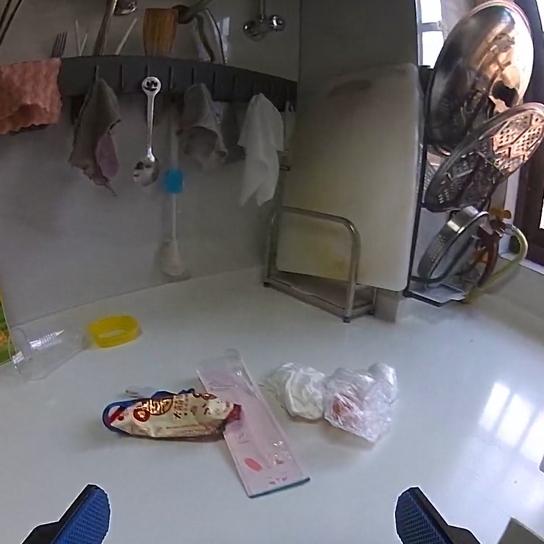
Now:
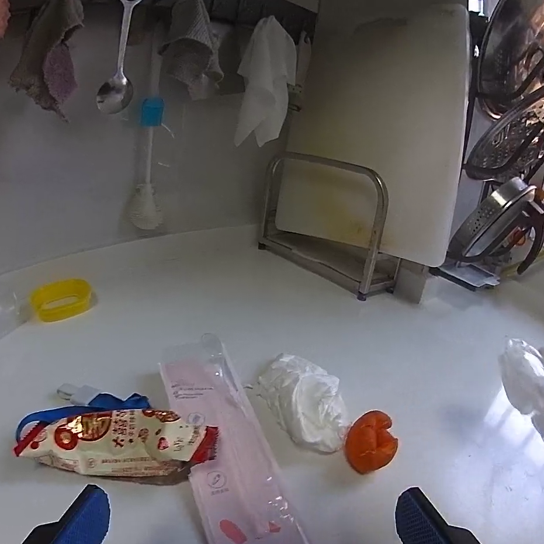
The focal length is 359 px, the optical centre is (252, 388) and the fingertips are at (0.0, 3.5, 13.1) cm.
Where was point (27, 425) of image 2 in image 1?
[112, 408]
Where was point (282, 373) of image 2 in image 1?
[283, 374]
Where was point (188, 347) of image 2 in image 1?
[216, 359]
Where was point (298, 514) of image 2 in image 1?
[294, 454]
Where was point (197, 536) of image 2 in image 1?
[231, 470]
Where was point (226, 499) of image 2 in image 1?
[248, 446]
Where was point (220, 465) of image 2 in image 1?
[243, 427]
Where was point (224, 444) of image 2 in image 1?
[245, 415]
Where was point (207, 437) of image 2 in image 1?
[234, 409]
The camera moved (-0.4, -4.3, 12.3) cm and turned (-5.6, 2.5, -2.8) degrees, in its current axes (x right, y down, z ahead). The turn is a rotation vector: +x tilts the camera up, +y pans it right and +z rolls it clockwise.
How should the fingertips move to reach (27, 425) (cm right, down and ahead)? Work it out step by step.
Match in image 1: (112, 408)
Lens distortion: too large to triangulate
Depth by eye ≈ 19.5 cm
Right of the camera ≈ -14.3 cm
Down from the camera ≈ 2.3 cm
From the fingertips = (right, down, depth) - fingertips = (-14.3, 2.3, 19.5) - (0.0, 3.5, 13.1) = (-14.3, -1.2, 6.4) cm
Between the fingers? no
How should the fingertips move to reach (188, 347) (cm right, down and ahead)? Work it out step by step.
Match in image 1: (216, 359)
Lens distortion: small
Corrected for the turn = (216, 359) rotated by (5.6, -2.5, 2.8) degrees = (202, 321)
Disparity in y = 321 - 347 = -26 px
Pixels from centre = 321 - 388 = -67 px
Depth = (focal length * move down - pixels from centre * move ahead) / disparity = (359 * (-4.3) - (-67) * 12.3) / (-26) = (-1543.7 - (-824.1)) / (-26) = -719.6 / (-26) = 27.7 cm
Right of the camera = (x - centre x) * depth / focal length = (188 - 252) * 27.7 / 359 = -4.9 cm
Down from the camera = (y - centre y) * depth / focal length = (347 - 388) * 27.7 / 359 = -3.2 cm
From the fingertips = (right, down, depth) - fingertips = (-4.9, -3.2, 27.7) - (0.0, 3.5, 13.1) = (-4.9, -6.7, 14.6) cm
Between the fingers? no
